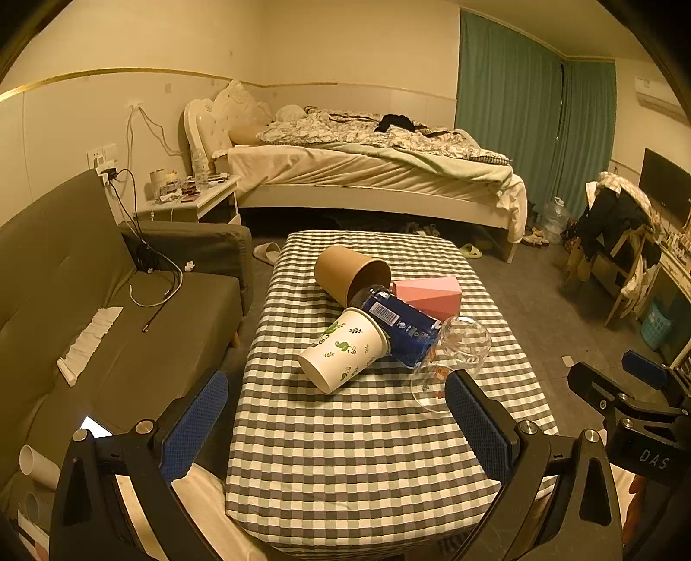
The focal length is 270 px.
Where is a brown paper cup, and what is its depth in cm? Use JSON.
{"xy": [346, 270], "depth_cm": 34.8}
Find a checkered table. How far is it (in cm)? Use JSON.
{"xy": [367, 453], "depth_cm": 22.9}
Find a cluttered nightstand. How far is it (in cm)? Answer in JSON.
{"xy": [190, 193], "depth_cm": 99.5}
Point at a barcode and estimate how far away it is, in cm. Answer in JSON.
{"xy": [384, 312], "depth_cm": 30.6}
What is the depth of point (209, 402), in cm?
8.8
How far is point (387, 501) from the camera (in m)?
0.188
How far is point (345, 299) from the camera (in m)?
0.348
